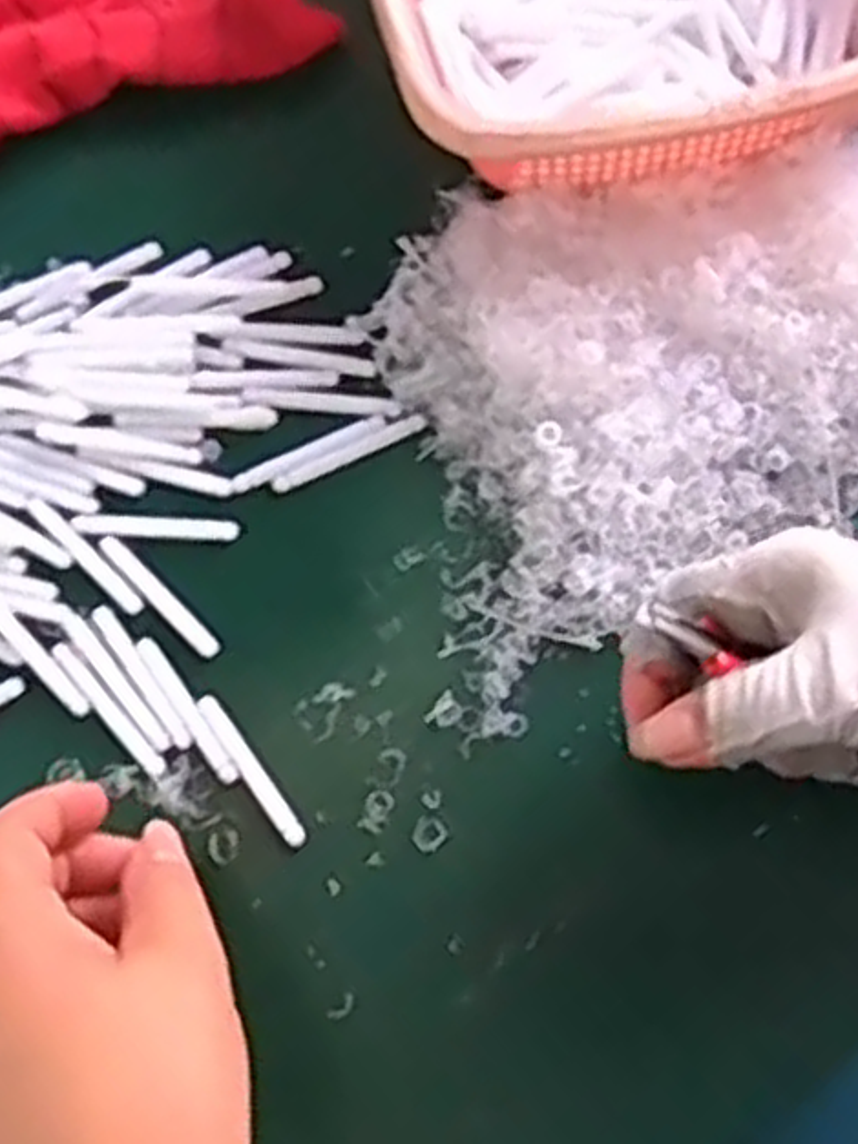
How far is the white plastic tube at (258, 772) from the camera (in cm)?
43.9
